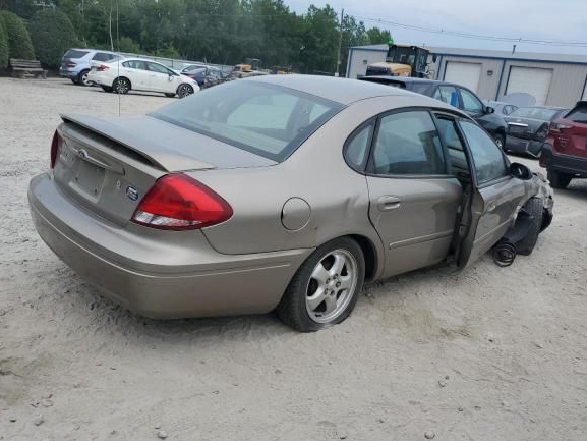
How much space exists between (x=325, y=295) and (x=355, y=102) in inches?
49.7

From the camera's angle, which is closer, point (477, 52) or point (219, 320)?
point (219, 320)

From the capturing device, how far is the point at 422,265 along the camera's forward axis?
4.10m

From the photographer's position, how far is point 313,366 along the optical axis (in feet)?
10.2

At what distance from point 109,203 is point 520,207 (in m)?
3.87

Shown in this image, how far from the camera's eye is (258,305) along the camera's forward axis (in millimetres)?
3080

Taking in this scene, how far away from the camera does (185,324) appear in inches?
133

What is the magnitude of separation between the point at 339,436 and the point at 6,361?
1.74m

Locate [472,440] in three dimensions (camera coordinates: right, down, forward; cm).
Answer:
(87, 107, 267)

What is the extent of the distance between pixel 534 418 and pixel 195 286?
1.90m

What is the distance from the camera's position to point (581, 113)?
335 inches

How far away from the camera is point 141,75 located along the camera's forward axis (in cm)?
2101

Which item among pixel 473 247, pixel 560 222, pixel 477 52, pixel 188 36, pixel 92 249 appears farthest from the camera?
pixel 188 36

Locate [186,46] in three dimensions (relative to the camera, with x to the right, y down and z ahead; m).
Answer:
(-15.14, -24.66, 77.26)

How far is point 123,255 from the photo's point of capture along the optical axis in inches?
105

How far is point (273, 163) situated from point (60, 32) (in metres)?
28.4

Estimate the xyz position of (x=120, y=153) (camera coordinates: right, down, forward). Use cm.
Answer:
(-91, -35, 289)

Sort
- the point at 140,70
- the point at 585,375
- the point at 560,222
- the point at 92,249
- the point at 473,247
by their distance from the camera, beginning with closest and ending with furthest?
the point at 92,249, the point at 585,375, the point at 473,247, the point at 560,222, the point at 140,70

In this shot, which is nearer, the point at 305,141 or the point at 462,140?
the point at 305,141

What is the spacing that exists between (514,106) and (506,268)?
47.3 feet

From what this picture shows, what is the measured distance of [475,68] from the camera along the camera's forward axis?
38.0 m

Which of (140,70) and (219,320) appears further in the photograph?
(140,70)

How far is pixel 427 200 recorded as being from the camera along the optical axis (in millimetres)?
3801
